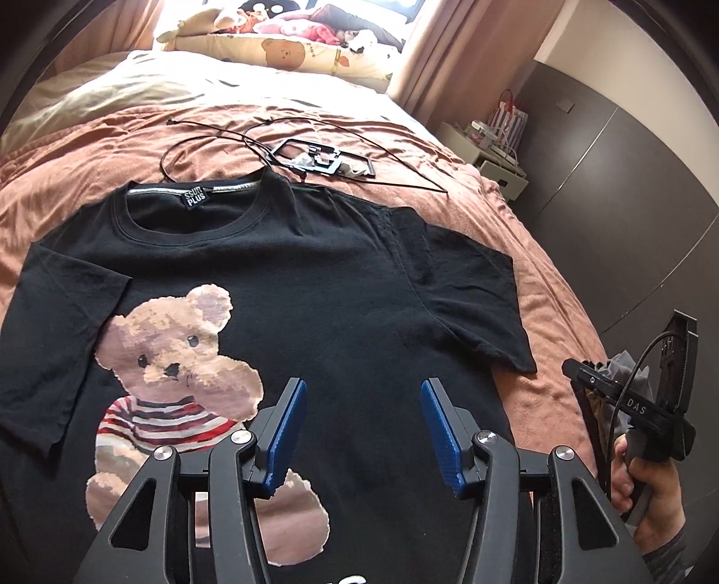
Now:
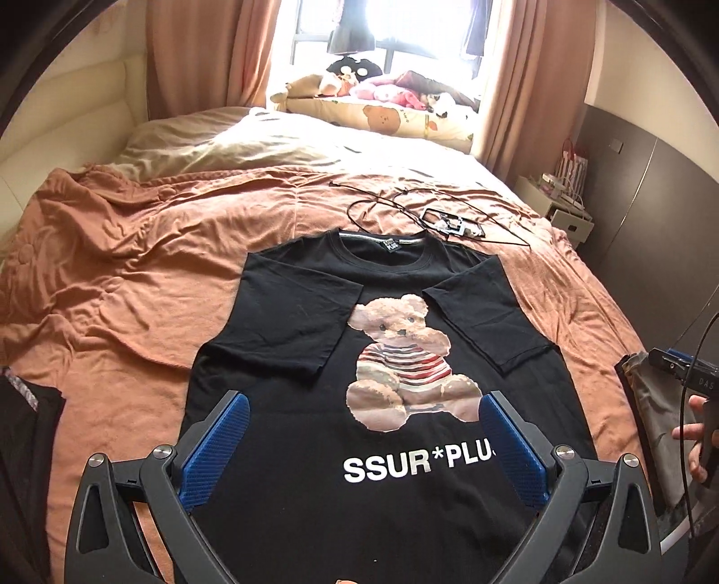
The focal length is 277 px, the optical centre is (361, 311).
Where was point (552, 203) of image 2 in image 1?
[480, 152]
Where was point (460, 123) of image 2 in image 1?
[379, 61]
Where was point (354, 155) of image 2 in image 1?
[228, 89]
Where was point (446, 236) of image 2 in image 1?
[302, 175]
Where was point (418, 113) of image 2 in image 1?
[328, 48]
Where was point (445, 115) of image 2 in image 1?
[361, 50]
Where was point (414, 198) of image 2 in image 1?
[277, 129]
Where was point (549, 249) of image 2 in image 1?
[476, 201]
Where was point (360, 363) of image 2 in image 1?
[100, 438]
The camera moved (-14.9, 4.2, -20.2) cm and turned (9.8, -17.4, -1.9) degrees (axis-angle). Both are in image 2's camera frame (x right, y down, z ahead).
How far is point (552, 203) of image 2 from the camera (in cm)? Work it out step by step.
Same point in image 1: (480, 152)
Lens distortion: too large to triangulate
Depth ≈ 111.3 cm
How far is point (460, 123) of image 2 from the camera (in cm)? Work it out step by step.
Same point in image 1: (379, 61)
Lens distortion: too large to triangulate
Depth ≈ 123.7 cm
